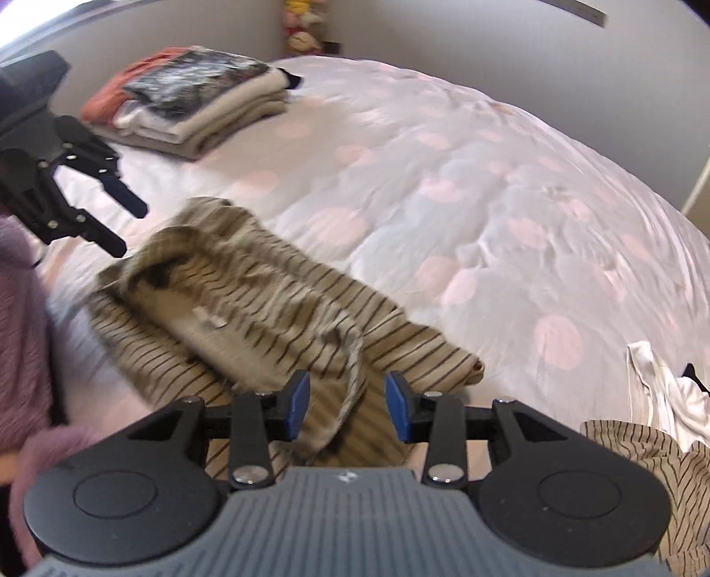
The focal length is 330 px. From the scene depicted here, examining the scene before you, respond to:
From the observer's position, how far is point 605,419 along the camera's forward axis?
0.819ft

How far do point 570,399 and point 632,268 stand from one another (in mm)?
314

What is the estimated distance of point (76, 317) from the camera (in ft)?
0.957

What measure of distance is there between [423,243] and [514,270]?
0.120 meters

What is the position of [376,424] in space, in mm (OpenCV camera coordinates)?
(20, 91, 229)

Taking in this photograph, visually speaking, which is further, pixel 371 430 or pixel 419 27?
pixel 419 27

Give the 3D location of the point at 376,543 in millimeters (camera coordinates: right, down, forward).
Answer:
(4, 36, 39)

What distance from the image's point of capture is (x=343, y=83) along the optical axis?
774 millimetres

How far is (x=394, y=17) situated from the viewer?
1342mm

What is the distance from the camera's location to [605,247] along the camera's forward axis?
1.369ft

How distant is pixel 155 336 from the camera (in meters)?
0.249

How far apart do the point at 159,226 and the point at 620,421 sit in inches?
24.01

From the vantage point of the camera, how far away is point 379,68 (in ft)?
3.062

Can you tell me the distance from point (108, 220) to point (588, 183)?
920 mm

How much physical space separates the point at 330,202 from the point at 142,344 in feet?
0.961

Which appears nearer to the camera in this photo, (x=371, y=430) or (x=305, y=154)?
(x=371, y=430)

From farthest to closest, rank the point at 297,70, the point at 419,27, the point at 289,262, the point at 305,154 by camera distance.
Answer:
the point at 419,27
the point at 297,70
the point at 305,154
the point at 289,262

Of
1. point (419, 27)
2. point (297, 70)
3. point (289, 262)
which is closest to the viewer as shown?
point (289, 262)

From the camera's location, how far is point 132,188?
44.4cm

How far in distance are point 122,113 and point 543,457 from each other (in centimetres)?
78.2

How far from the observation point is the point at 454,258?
37.5 centimetres

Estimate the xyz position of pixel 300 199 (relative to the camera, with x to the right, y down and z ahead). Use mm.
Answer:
(-66, -134, 428)

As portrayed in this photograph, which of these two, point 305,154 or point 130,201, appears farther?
point 305,154
